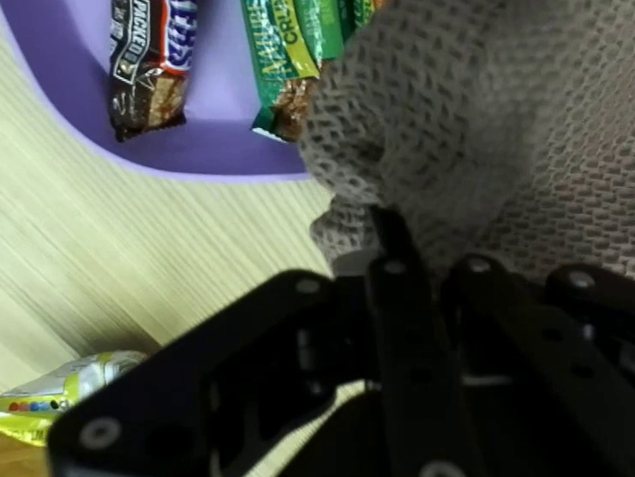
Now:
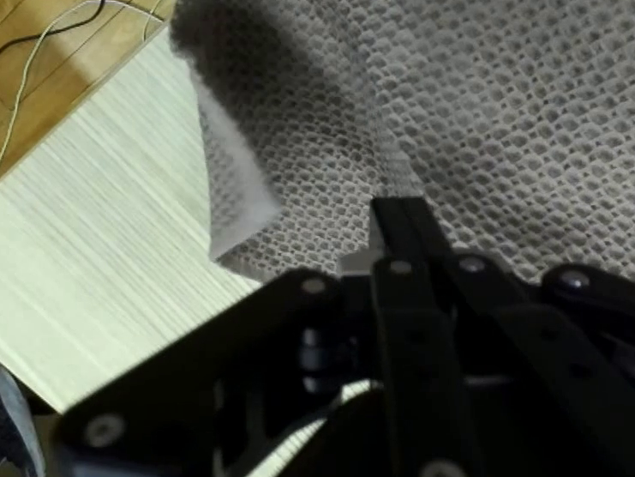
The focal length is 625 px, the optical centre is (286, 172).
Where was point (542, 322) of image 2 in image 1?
on the gripper
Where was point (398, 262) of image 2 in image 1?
on the gripper
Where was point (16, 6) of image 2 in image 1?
out of view
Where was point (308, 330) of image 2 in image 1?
on the gripper
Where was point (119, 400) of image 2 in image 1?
on the gripper
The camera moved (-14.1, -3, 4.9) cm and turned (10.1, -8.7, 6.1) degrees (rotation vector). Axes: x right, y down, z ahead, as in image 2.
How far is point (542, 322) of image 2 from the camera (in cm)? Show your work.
In image 1: it moves with the camera, so can't triangulate
Estimated depth ~ 9.9 cm
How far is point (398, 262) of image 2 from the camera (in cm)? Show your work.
In image 1: it moves with the camera, so can't triangulate
Estimated depth ~ 12.3 cm
